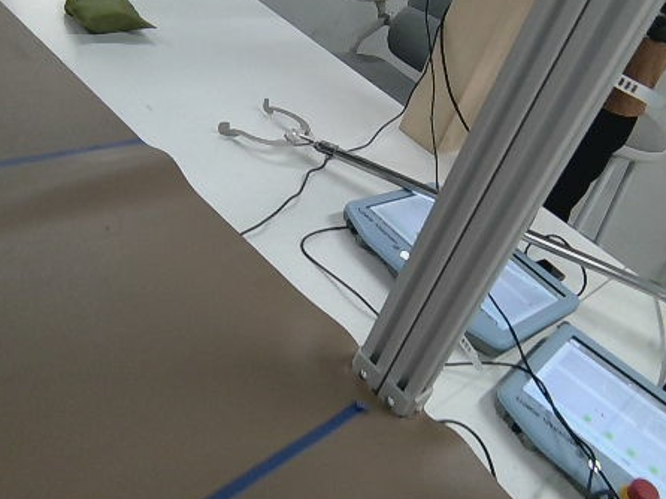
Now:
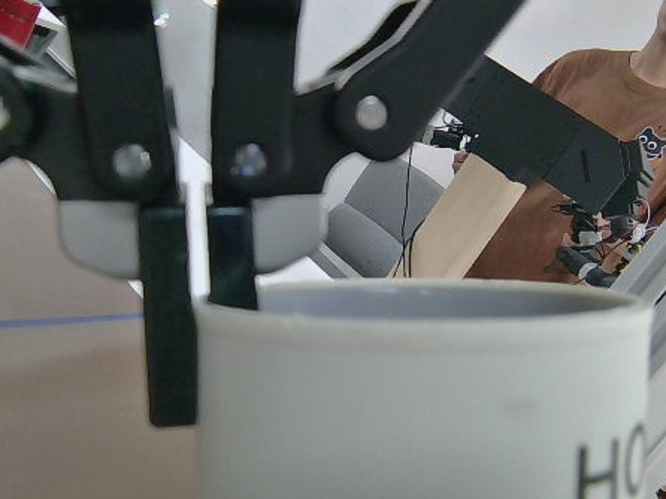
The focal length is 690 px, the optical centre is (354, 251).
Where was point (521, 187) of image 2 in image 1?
out of view
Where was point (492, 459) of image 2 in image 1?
out of view
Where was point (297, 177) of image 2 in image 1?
moved
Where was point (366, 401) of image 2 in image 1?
out of view
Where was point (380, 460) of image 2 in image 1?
out of view
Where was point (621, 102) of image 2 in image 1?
out of view
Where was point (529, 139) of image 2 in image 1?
out of view
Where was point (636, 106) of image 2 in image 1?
out of view
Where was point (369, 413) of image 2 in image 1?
out of view
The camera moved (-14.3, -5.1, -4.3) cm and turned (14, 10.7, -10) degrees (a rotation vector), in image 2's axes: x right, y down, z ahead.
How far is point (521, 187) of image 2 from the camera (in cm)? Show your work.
In image 1: out of view, so can't triangulate
Depth by eye ≈ 122.7 cm
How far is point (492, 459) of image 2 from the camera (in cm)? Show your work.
In image 1: out of view, so can't triangulate
Depth by eye ≈ 10.2 cm
